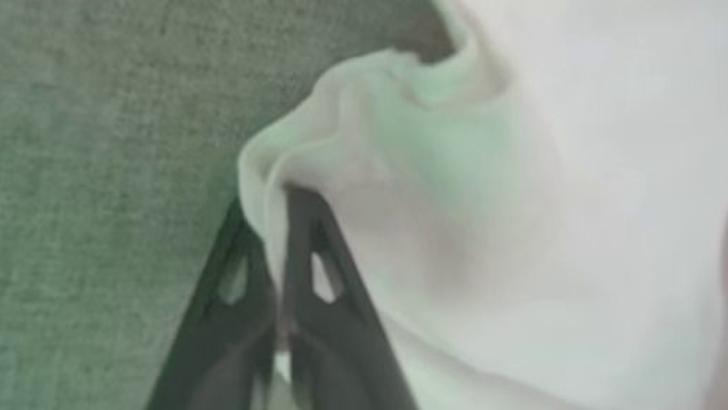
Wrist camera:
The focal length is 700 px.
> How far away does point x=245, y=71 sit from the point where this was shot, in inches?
Approximately 3.5 inches.
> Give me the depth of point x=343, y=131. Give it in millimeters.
Approximately 94 millimeters.
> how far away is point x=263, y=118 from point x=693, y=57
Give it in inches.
Approximately 2.5 inches.
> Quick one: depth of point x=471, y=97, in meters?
Approximately 0.095 meters.
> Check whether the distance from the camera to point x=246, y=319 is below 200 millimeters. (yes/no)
Yes.
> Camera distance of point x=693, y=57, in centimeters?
Approximately 10.5 centimeters.
